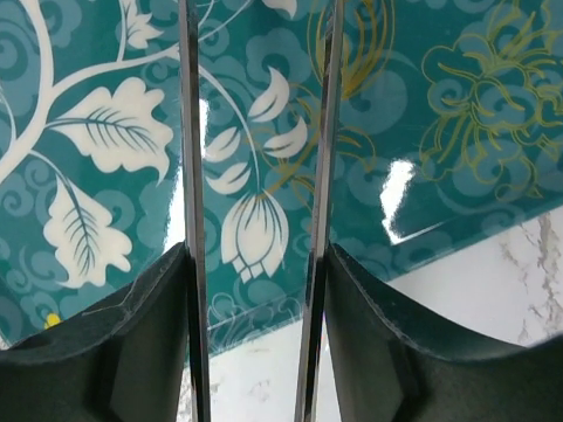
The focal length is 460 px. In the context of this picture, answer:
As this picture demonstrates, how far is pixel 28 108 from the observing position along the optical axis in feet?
0.669

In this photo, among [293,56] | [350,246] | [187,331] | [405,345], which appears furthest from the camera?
[350,246]

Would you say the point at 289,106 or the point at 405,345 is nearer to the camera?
the point at 405,345

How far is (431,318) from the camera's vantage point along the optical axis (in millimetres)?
89

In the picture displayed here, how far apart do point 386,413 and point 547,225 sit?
0.507 feet

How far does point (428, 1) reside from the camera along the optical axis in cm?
17.2

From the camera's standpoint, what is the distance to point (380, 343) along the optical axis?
0.256ft

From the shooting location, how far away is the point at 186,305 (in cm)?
13.2

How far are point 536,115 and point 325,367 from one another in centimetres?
14.5

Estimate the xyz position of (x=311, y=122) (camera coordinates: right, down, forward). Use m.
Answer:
(0.013, -0.037, 0.190)

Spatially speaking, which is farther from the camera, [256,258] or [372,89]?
[256,258]

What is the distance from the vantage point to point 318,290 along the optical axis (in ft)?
0.489

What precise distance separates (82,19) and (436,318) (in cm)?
18.4

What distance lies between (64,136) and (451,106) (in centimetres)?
16.9

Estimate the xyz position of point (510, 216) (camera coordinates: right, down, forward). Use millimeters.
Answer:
(89, 2, 181)

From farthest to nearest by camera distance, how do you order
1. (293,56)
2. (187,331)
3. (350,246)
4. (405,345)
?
(350,246)
(293,56)
(187,331)
(405,345)

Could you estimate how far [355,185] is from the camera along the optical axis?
0.643ft

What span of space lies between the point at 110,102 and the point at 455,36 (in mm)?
146

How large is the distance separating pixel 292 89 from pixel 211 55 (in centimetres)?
3.7

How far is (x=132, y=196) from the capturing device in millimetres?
210

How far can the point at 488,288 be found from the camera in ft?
0.675

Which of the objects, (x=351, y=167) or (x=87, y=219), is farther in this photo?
(x=87, y=219)

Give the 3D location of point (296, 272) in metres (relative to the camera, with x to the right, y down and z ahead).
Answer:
(0.007, 0.028, 0.211)
